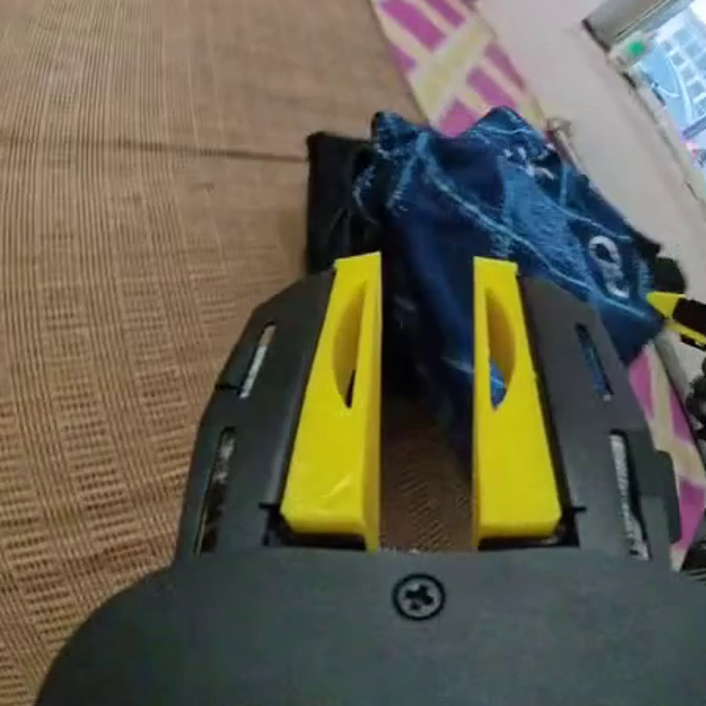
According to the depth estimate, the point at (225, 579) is 2.3 inches from the camera.
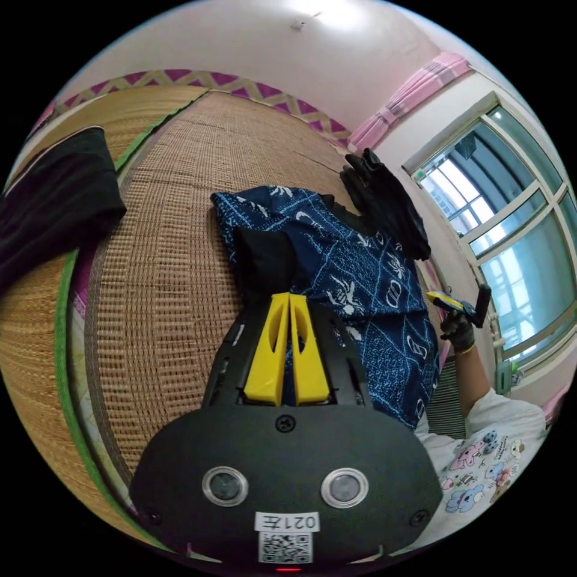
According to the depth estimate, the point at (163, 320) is 5.5 inches from the camera.
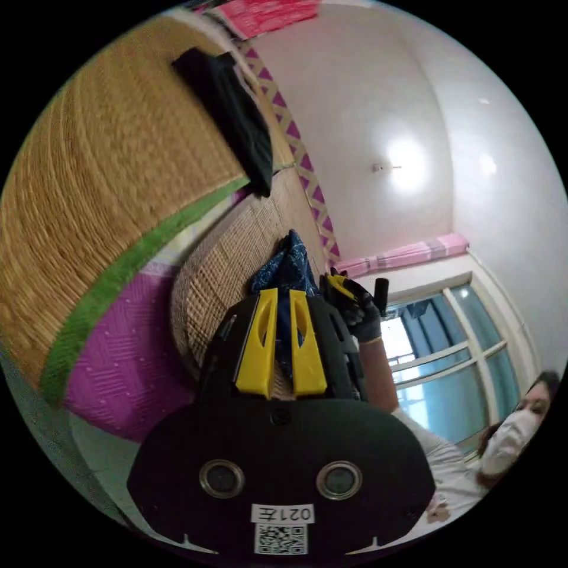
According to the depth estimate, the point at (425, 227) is 83.0 inches from the camera.
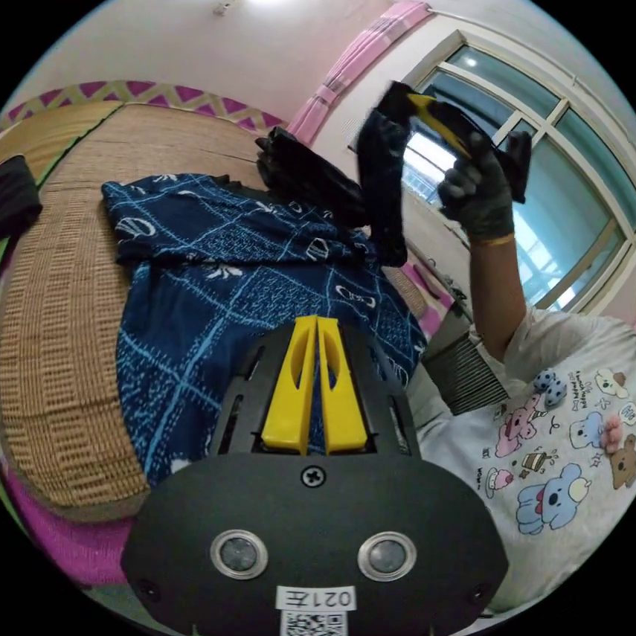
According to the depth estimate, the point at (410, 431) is 2.5 inches from the camera.
